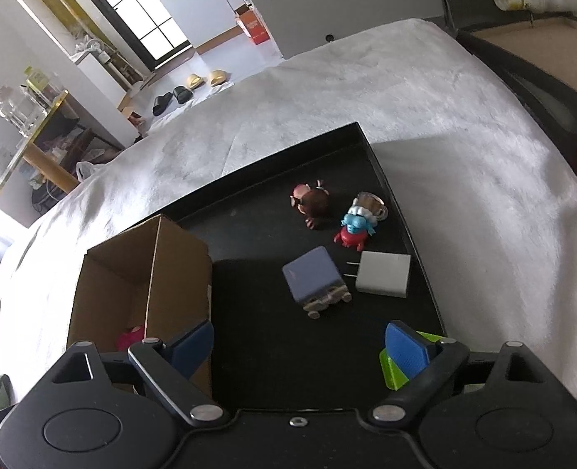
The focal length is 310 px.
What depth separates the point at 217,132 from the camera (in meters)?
0.581

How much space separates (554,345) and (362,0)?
1.676 metres

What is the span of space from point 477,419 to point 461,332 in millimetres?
212

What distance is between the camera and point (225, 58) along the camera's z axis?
215.5 centimetres

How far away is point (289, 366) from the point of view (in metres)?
0.278

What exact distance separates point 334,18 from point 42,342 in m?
1.790

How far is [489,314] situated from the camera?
0.217 m

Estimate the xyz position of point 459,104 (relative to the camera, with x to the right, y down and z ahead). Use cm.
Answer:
(22.9, -17.9, 34.5)

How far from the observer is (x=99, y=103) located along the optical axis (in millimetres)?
1624

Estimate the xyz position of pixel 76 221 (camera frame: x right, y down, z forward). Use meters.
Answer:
(-0.604, -0.043, 0.727)

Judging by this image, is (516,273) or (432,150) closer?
(516,273)

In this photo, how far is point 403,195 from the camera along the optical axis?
0.322 m

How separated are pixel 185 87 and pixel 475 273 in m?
2.331

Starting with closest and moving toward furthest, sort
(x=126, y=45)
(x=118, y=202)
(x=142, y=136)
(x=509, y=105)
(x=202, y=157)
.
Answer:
(x=509, y=105) → (x=202, y=157) → (x=118, y=202) → (x=142, y=136) → (x=126, y=45)

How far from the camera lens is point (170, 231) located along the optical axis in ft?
1.020

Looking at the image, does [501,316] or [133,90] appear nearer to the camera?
[501,316]

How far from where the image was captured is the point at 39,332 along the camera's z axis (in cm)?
55.8

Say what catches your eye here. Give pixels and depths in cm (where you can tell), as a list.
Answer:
- white charger (383, 274): 27.0 cm
- blue cart (315, 276): 27.0 cm
- green block (391, 372)
- bed (435, 99): 36.9 cm
